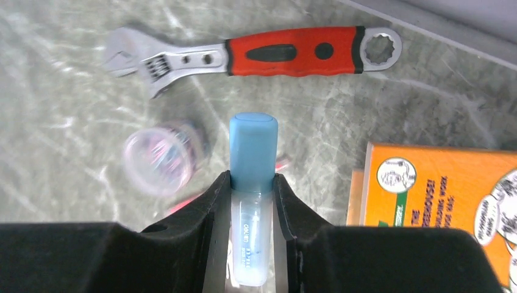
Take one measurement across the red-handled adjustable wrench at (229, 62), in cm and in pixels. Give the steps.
True span ~ 25.4 cm
Endpoints: (103, 62), (395, 62)
Span in the image = 395 - 103 = 292 px
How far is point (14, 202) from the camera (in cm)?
35.8
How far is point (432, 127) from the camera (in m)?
0.207
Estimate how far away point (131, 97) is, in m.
0.266
